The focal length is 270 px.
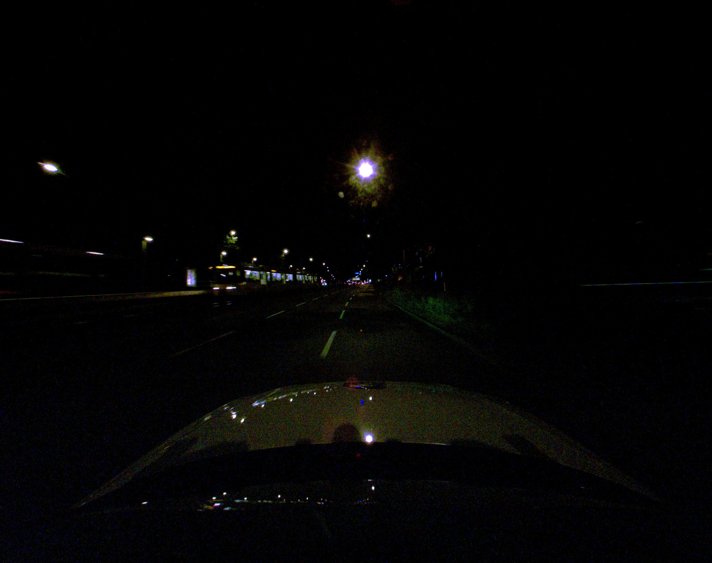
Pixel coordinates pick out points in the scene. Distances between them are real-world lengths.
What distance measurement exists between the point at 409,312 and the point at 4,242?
18.8 m

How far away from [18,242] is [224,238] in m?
38.0

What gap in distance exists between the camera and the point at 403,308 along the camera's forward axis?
14.0m

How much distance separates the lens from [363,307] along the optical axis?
16334 millimetres

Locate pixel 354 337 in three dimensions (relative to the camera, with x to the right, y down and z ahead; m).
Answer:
(-0.17, 1.58, 7.48)

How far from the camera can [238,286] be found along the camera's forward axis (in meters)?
25.7

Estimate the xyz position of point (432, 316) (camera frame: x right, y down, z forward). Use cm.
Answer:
(264, 133, 984)

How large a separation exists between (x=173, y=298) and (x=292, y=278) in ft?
73.5

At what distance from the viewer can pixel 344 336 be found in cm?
767

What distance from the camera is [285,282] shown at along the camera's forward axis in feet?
130

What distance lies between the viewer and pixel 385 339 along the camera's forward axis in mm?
7057

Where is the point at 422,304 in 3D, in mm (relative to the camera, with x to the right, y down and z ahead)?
(2974, 1182, 12868)

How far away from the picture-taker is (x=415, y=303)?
13482 mm

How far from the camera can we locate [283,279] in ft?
126

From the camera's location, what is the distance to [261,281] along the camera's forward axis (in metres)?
30.7

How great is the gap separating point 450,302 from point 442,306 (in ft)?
2.80

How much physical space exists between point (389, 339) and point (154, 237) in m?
40.1
